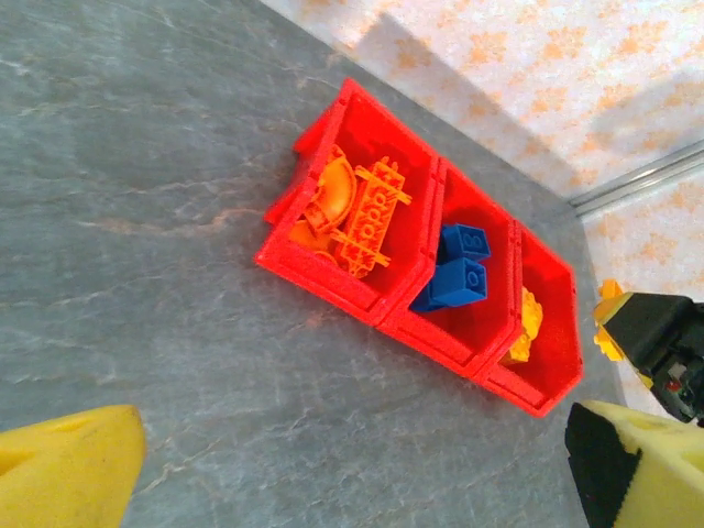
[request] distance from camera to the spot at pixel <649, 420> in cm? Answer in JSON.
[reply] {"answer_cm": 7.8}
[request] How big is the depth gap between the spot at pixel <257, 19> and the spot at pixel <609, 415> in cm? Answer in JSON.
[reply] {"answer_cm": 37.4}
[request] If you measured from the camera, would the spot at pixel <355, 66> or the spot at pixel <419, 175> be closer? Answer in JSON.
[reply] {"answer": "spot at pixel <419, 175>"}
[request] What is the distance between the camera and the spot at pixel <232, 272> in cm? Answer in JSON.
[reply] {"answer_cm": 33.7}
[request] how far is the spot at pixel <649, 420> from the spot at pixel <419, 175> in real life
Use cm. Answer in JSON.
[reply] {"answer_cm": 35.6}
